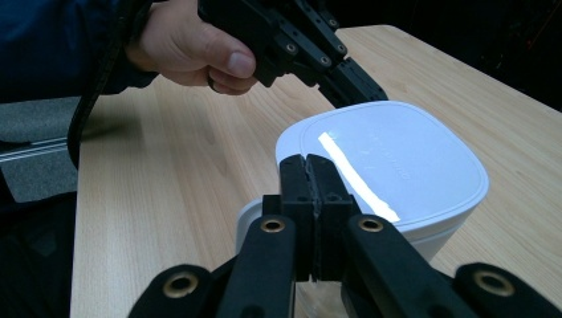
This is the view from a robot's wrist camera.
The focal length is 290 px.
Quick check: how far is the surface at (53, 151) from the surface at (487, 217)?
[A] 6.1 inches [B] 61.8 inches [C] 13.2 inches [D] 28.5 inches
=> [B]
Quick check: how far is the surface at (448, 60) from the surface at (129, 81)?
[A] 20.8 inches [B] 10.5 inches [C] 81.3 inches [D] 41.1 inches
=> [A]
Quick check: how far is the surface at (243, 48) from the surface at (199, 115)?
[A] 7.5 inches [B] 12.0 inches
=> [A]
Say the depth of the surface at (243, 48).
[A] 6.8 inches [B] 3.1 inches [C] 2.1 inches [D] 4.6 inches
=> [A]
